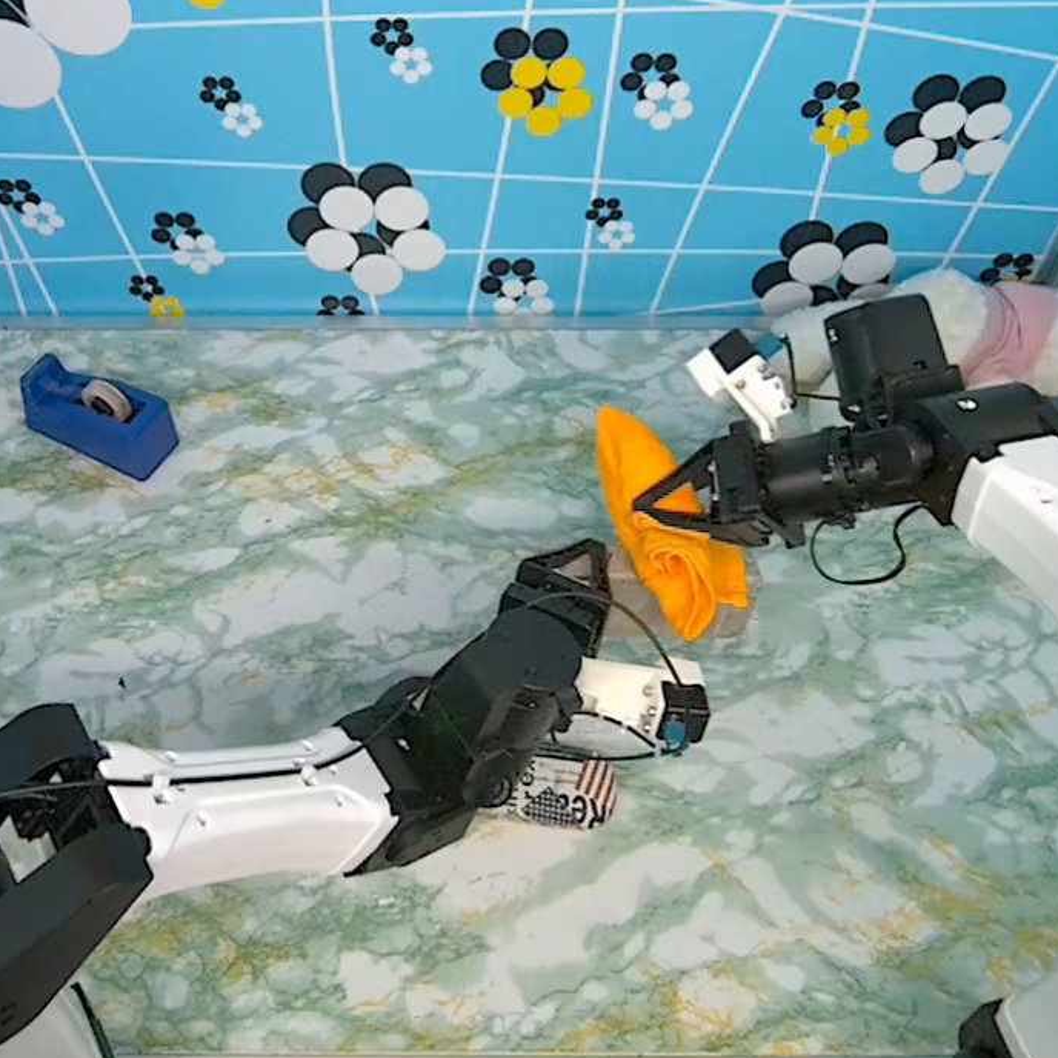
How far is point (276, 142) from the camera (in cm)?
110.7
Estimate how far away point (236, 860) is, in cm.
53.5
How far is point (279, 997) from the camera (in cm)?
80.9
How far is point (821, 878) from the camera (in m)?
0.858
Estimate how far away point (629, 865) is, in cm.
86.7
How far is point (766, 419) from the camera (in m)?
0.758
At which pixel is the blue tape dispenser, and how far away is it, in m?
(126, 431), 1.071 m
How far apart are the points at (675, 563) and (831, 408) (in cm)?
41.5
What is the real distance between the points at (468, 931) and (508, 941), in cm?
3.0
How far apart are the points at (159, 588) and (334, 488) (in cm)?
18.8
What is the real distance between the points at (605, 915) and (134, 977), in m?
0.347
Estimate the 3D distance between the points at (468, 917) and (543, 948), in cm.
5.9
